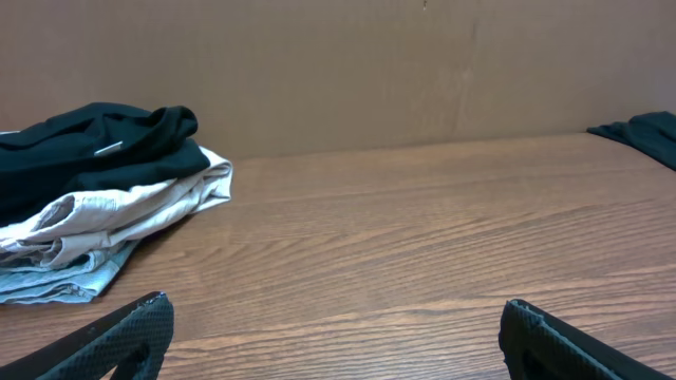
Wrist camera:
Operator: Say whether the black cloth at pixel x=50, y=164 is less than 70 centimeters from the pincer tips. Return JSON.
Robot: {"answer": true}
